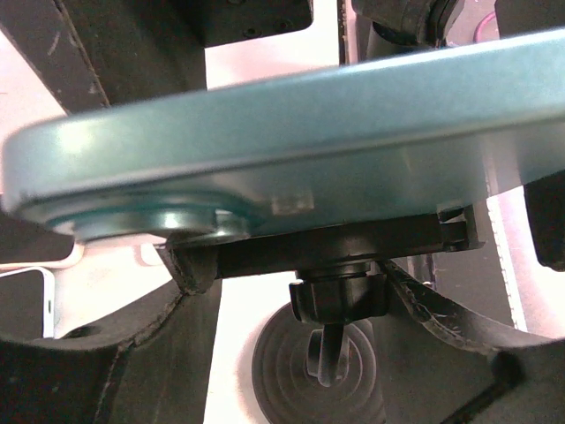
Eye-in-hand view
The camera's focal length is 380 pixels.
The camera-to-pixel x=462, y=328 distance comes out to 2.8 inches.
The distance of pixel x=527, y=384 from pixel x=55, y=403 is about 2.3 inches.
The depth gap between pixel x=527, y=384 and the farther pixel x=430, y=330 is 1.1 inches.
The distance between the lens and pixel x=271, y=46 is 17.8 inches.
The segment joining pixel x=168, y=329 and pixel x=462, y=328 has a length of 2.3 inches.
